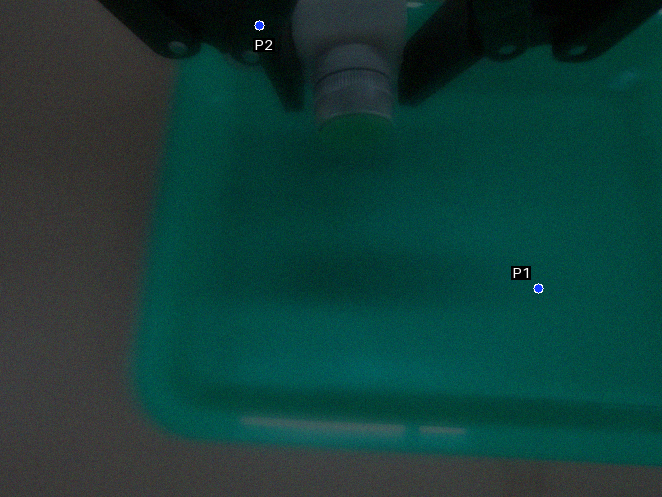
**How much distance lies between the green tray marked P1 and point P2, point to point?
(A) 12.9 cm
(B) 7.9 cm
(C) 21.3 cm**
C

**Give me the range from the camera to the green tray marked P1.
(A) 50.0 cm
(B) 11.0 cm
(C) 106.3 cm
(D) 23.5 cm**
D

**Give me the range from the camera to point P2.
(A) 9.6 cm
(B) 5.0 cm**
A

